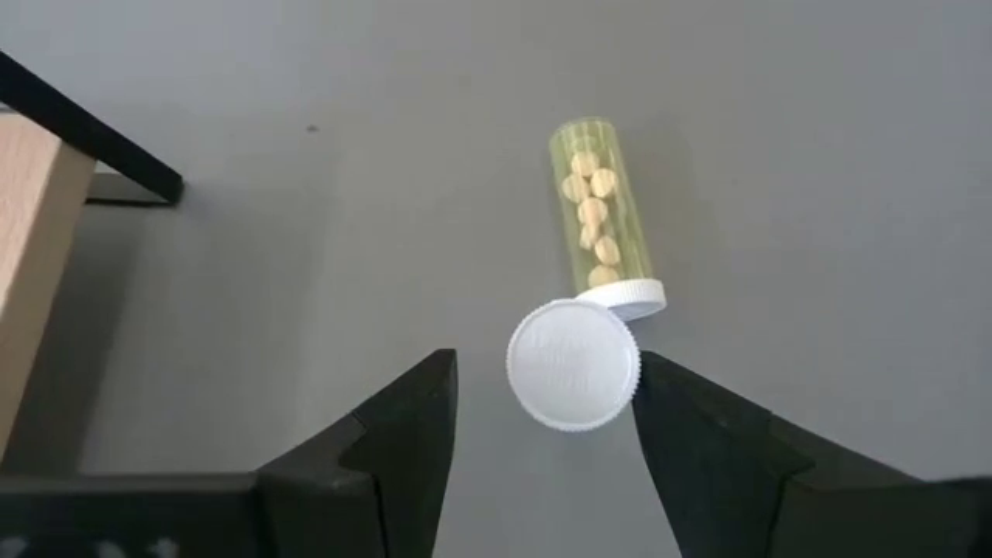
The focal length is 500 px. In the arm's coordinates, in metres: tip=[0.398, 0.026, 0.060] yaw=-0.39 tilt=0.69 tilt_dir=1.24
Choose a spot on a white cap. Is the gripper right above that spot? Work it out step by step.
White cap: pixel (574, 357)
Where the gripper would land: (546, 370)
Gap right in the picture: about 0.005 m
Gap up in the picture: about 0.000 m
Picture right, in the arm's axes = (cos(yaw), sin(yaw)) = (cos(-0.39), sin(-0.39)) = (0.925, -0.380)
Picture up, in the arm's axes = (-sin(yaw), cos(yaw)) = (0.380, 0.925)
Move = gap right * picture right + gap up * picture up = 0.005 * (0.925, -0.380) + 0.000 * (0.380, 0.925) = (0.005, -0.002) m
Target = tip + move = (0.398, 0.026) + (0.005, -0.002) = (0.403, 0.024) m
Distance to move = sqrt(0.005^2 + (-0.002)^2) = 0.005 m
Lined up (within 0.02 m)? 0.005 < 0.02, so yes
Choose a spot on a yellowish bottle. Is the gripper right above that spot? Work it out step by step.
Yellowish bottle: pixel (617, 284)
Where the gripper would land: (546, 370)
Gap right in the picture: about 0.022 m
Gap up in the picture: about 0.028 m
Picture right, in the arm's axes = (cos(yaw), sin(yaw)) = (cos(-0.39), sin(-0.39)) = (0.925, -0.380)
Picture up, in the arm's axes = (-sin(yaw), cos(yaw)) = (0.380, 0.925)
Move = gap right * picture right + gap up * picture up = 0.022 * (0.925, -0.380) + 0.028 * (0.380, 0.925) = (0.031, 0.018) m
Target = tip + move = (0.398, 0.026) + (0.031, 0.018) = (0.429, 0.044) m
Distance to move = sqrt(0.031^2 + 0.018^2) = 0.036 m
Lined up (within 0.02 m)? 0.036 >= 0.02, so no
